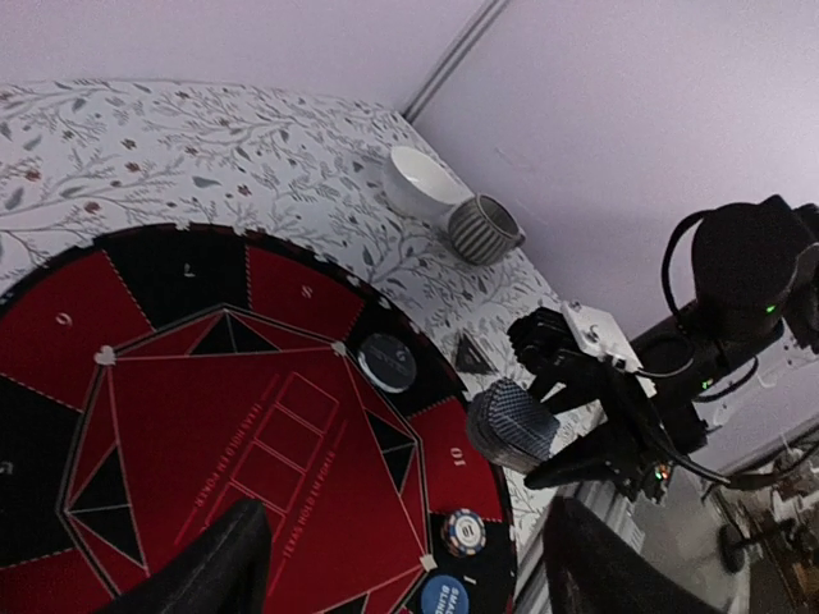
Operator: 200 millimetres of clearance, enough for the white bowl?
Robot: yes
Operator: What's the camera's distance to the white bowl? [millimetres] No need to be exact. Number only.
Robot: 552
